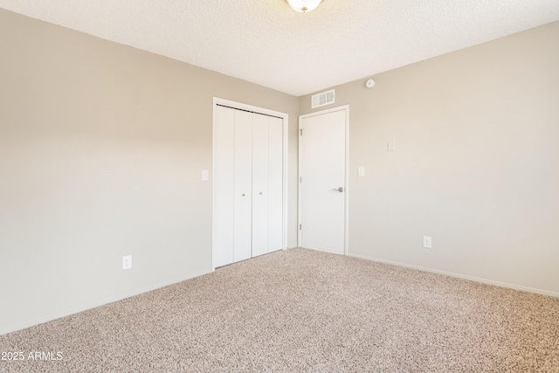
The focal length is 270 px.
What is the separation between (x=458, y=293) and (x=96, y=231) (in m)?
3.17

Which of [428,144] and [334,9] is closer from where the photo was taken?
[334,9]

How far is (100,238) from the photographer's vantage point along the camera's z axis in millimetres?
2244

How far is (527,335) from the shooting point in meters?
1.73

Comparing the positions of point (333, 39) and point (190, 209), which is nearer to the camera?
point (333, 39)

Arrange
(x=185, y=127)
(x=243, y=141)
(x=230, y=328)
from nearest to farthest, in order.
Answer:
1. (x=230, y=328)
2. (x=185, y=127)
3. (x=243, y=141)

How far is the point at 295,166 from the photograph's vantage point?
4.06 meters

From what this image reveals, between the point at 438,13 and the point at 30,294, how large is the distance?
3.67 meters

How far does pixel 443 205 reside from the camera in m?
2.78

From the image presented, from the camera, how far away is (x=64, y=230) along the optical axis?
2072mm

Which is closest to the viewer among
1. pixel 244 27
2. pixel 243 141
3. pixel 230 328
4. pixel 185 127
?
pixel 230 328

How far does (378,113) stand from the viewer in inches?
127

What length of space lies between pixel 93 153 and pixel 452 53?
3486 millimetres

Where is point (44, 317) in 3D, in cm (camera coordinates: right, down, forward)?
(-174, 97, 197)

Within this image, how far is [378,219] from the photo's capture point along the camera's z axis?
3266mm

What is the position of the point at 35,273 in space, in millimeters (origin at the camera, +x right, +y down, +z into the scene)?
(-1790, 641, 1948)

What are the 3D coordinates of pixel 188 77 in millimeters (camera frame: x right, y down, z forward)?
(-965, -1154, 2809)

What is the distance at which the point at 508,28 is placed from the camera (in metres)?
2.26

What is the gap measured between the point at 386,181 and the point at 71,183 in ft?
10.3

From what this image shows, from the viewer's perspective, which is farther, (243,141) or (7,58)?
(243,141)

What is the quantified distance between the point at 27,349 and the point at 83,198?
3.44 feet

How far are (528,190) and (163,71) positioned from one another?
3.54 metres

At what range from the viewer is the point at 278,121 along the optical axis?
3844mm
